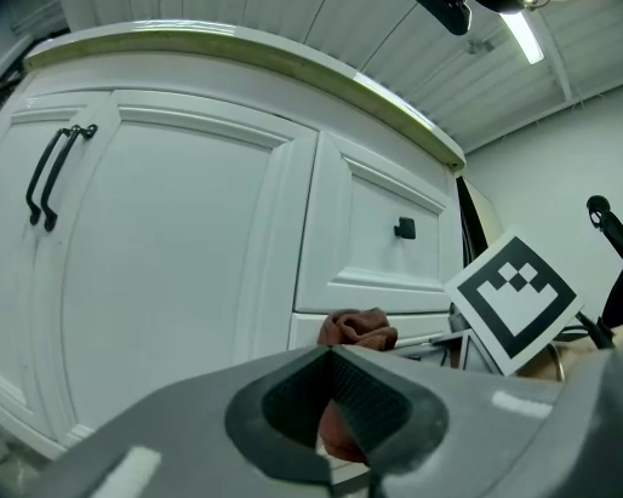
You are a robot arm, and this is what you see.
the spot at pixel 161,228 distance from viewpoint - 147 millimetres
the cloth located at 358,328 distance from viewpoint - 152 millimetres
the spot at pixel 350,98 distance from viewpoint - 250 millimetres
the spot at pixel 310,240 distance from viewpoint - 191 millimetres
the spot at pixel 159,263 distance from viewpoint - 142 millimetres
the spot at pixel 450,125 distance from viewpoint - 1903 millimetres
